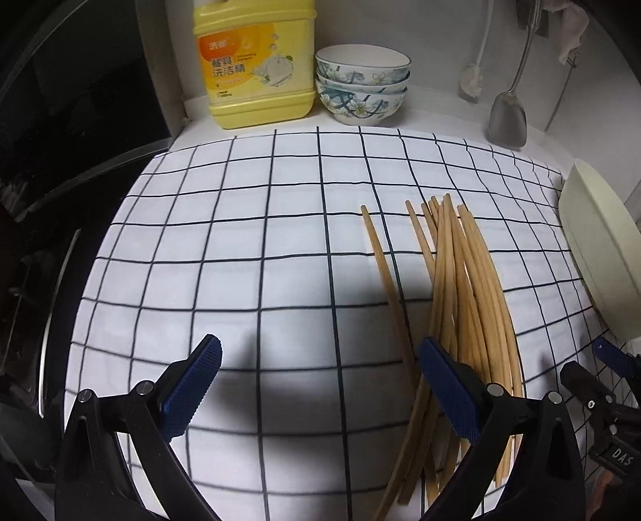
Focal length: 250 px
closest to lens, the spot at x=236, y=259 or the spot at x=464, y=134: spot at x=236, y=259
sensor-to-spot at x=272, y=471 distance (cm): 10.2
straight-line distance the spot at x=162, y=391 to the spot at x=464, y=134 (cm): 45.8
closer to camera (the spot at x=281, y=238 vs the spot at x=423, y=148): spot at x=281, y=238
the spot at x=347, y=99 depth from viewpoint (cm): 23.4
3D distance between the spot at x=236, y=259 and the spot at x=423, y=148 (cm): 23.5
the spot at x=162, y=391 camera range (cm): 6.3
